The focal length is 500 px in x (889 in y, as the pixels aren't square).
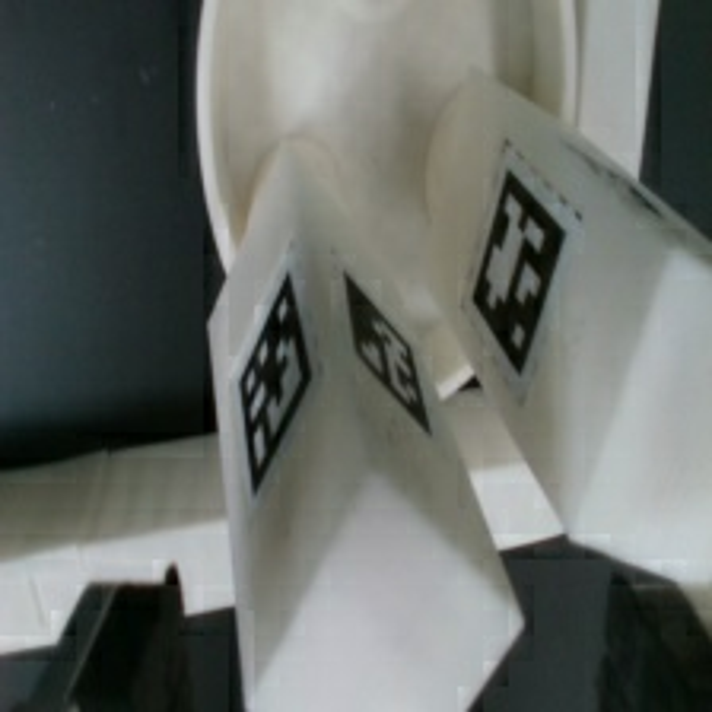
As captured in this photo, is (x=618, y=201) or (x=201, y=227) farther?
(x=201, y=227)

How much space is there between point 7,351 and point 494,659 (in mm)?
161

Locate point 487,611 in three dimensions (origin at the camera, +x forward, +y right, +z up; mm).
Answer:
(85, 21, -25)

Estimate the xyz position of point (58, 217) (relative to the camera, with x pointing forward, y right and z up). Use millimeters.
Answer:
(156, -94, 23)

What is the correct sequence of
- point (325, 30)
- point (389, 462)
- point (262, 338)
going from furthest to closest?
point (325, 30), point (262, 338), point (389, 462)

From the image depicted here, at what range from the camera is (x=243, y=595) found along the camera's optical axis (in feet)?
0.302

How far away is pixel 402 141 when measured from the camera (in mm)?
156

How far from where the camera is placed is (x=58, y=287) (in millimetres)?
161

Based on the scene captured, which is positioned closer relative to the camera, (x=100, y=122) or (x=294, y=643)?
(x=294, y=643)

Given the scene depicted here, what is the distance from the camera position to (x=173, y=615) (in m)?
0.078

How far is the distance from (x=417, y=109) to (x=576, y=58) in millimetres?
45

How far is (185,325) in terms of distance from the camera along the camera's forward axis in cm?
17.1

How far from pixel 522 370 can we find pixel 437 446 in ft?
0.081

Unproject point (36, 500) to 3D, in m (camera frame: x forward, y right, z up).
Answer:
(0.165, -0.107, -0.028)

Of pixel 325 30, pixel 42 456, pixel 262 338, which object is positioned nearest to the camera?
pixel 262 338

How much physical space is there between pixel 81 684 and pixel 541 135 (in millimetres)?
103

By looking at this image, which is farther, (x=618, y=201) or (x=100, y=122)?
(x=100, y=122)

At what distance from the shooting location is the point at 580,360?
0.317 ft

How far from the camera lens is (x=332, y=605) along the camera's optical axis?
3.14 inches

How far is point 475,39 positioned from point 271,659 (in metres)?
0.117

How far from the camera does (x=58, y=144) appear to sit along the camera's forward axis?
5.93 inches

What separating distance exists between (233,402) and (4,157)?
9.5 centimetres

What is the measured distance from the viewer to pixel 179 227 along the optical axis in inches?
6.37
